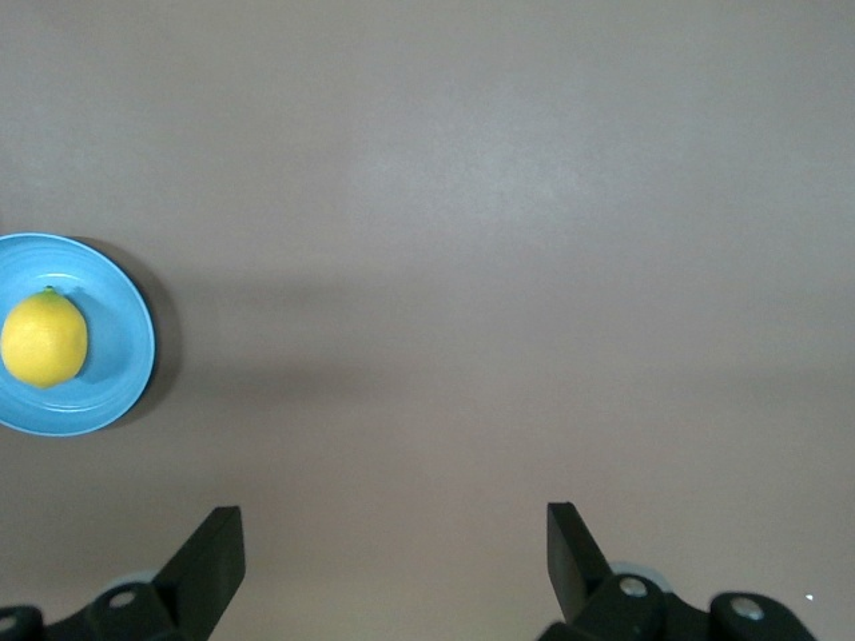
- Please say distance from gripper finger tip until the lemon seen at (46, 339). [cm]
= 44.0
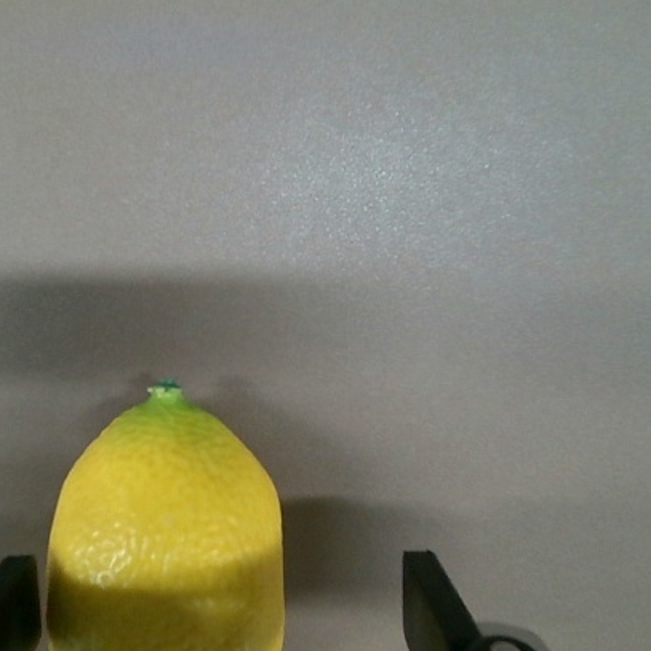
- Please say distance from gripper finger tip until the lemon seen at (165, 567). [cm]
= 3.5
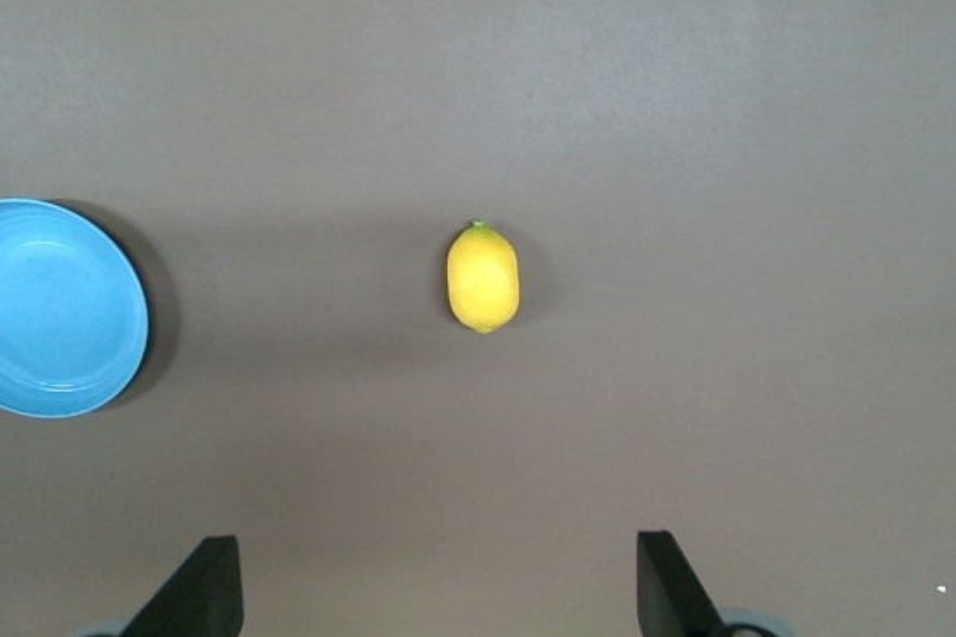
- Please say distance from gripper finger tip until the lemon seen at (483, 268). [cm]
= 38.5
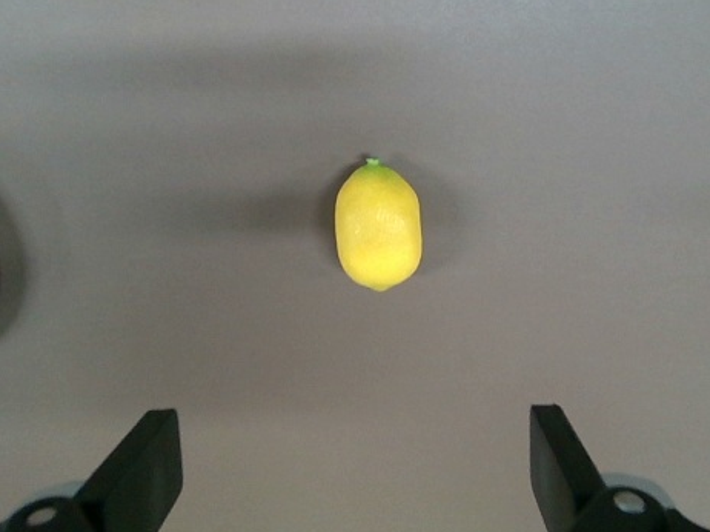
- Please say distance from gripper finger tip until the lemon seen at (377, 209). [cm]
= 23.1
